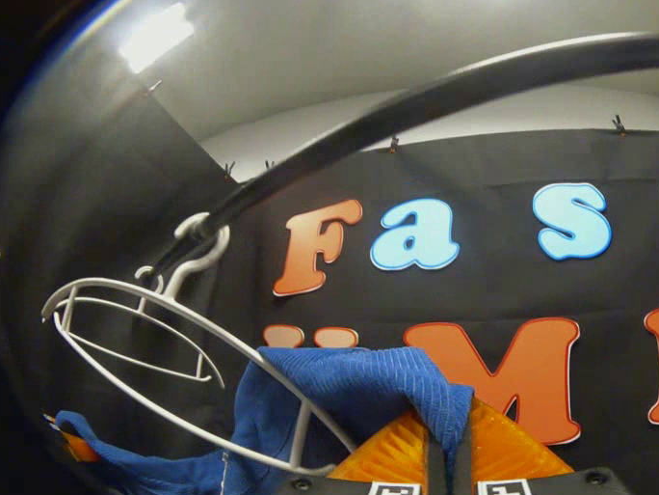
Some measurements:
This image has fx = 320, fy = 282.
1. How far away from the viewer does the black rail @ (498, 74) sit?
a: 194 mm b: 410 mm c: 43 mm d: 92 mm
d: 92 mm
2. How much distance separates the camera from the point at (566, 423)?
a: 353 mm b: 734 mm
a: 353 mm
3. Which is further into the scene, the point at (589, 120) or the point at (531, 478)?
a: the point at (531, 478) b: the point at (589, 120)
b: the point at (589, 120)
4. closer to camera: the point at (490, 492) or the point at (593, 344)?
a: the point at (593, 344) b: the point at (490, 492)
b: the point at (490, 492)
